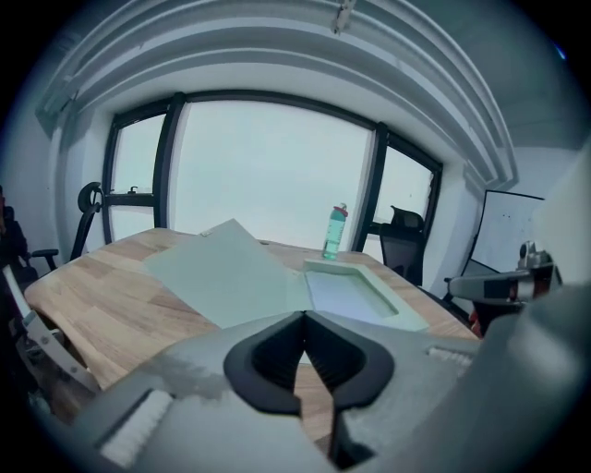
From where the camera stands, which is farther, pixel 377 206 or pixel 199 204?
pixel 377 206

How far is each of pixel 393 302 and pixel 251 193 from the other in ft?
3.298

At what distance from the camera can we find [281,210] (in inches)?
39.78

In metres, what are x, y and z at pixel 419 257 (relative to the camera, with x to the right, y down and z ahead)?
(0.940, 0.140, 0.873)

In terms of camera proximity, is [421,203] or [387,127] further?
[421,203]

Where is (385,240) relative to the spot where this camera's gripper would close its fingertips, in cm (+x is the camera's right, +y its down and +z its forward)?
(55.4, -4.4, 70.3)

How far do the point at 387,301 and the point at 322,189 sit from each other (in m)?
0.893

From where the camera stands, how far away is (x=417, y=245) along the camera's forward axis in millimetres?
878

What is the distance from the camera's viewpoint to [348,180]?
1015 millimetres

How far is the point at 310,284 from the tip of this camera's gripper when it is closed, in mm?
299

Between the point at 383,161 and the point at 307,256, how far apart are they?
0.983m

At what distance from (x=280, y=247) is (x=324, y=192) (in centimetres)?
57.8

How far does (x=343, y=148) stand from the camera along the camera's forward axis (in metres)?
0.940

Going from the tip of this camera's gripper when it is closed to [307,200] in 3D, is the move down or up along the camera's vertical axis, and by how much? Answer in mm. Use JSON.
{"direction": "up", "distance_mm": 348}

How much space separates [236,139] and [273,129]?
0.276m

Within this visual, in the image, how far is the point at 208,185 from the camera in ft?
2.920

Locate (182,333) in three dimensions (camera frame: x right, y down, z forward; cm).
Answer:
(-20.3, 16.6, 17.2)

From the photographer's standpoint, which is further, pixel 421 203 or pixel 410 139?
pixel 421 203

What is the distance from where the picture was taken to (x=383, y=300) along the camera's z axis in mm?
304

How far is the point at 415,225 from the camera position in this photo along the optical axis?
862 mm

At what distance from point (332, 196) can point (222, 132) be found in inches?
38.35

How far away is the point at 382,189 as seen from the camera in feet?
3.362

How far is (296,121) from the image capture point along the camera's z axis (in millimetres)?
846

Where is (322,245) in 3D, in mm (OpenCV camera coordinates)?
(200, 50, 1129)

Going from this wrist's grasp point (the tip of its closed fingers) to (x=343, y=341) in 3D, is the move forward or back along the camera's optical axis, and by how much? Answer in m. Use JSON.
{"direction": "back", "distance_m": 0.048}
